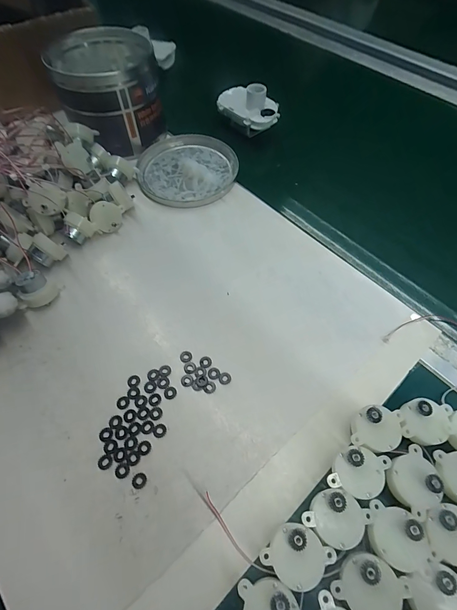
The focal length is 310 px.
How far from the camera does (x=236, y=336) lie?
0.29m

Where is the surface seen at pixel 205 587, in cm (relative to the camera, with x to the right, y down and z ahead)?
(-1.5, 18.2, 19.8)

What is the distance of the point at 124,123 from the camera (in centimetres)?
37.8

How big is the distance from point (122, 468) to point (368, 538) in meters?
0.17

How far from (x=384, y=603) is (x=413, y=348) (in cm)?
18.5

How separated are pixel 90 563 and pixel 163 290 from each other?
8.73 inches

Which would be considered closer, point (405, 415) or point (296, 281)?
point (405, 415)

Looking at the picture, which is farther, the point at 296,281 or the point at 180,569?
the point at 296,281

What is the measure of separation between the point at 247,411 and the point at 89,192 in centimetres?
29.1

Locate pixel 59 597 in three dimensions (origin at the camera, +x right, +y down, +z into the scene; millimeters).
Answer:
(-108, 186, 195)

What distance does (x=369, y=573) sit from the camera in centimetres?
17.7

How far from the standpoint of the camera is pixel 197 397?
0.26 meters

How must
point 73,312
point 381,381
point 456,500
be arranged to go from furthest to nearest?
point 73,312, point 381,381, point 456,500

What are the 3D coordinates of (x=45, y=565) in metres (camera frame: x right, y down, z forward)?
(-0.121, 0.172, 0.203)

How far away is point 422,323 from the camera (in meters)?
0.29

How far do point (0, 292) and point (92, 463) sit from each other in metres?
0.17

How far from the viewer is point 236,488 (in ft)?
0.74

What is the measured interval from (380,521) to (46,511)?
22.8 cm

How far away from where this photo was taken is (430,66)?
1.878 feet

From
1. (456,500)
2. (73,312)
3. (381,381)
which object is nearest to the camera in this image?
(456,500)

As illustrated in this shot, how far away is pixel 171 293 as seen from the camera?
31.8 cm

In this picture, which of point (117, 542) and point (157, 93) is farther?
point (157, 93)

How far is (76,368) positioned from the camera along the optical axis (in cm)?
27.0
